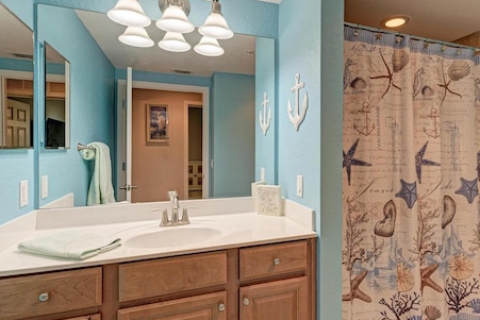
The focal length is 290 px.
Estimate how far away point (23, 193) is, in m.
1.361
